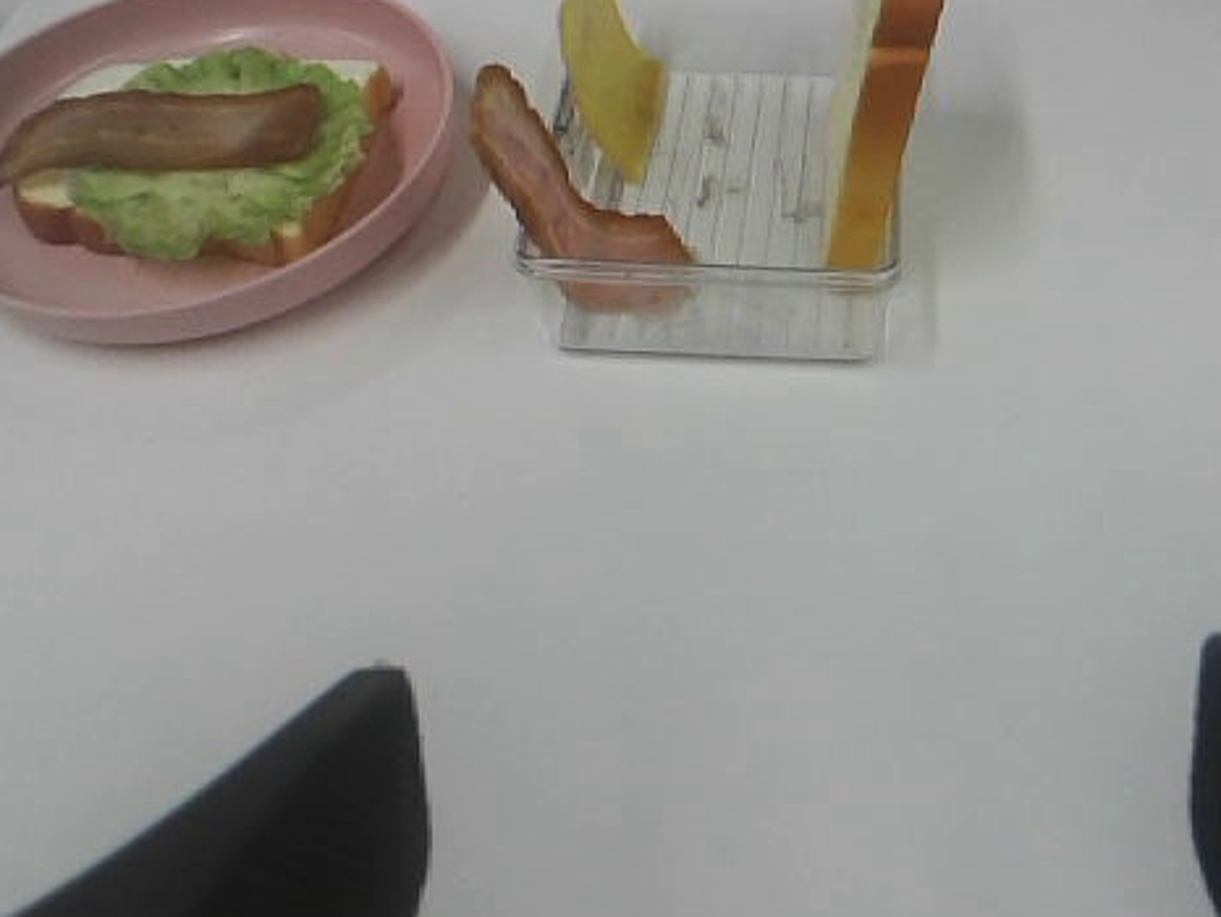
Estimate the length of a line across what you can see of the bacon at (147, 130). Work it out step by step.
Actual span ≈ 12.2 cm
Edges: (6, 141), (322, 118)
Apparent span = √((322 − 6)² + (141 − 118)²) = 317 px
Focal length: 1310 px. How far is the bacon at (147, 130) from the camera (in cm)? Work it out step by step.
Distance from the camera = focal length × actual span ÷ apparent span = 1310 × 12.2 ÷ 317 = 50.4 cm
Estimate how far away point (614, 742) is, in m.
0.381
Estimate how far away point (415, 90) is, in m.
0.560
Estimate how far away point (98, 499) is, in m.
0.440
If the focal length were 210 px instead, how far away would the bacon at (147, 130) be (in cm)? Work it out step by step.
Distance from the camera = focal length × actual span ÷ apparent span = 210 × 12.2 ÷ 317 = 8.1 cm
